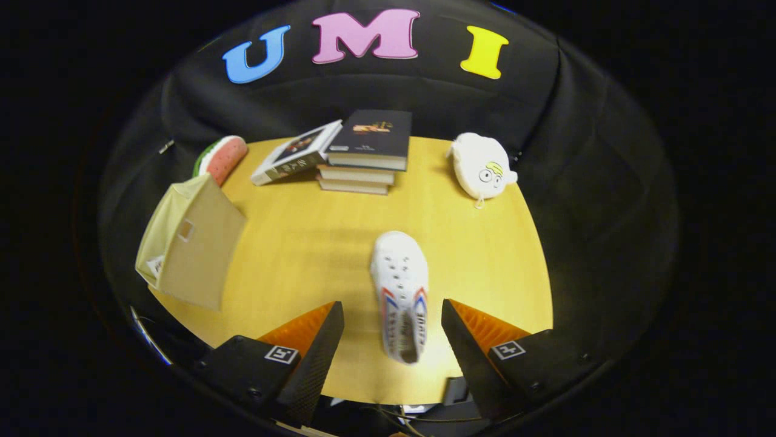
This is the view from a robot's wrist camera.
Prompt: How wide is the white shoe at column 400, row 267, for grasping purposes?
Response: about 71 mm

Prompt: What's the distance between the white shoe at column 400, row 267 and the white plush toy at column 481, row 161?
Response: about 317 mm

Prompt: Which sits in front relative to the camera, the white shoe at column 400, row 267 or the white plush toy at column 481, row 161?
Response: the white shoe

